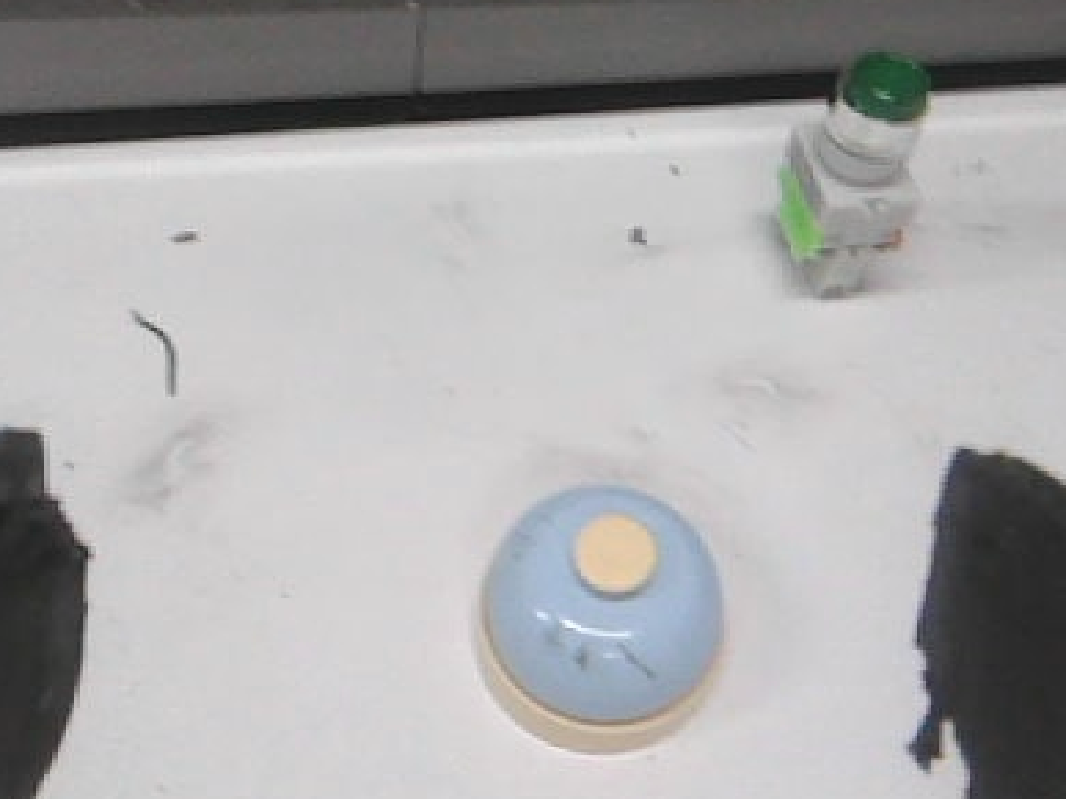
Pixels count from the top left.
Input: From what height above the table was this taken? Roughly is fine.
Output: About 13 inches
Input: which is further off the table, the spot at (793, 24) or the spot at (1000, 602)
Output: The spot at (1000, 602)
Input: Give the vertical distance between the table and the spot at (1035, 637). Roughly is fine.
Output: About 10 inches
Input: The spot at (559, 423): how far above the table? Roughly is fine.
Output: About 0 inches
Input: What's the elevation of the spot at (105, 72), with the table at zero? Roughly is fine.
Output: About 1 inch
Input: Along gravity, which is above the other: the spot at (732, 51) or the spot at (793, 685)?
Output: The spot at (732, 51)
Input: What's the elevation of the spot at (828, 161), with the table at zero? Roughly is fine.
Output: About 2 inches
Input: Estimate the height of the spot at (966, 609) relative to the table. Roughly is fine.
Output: About 9 inches
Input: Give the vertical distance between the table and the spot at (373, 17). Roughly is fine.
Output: About 2 inches
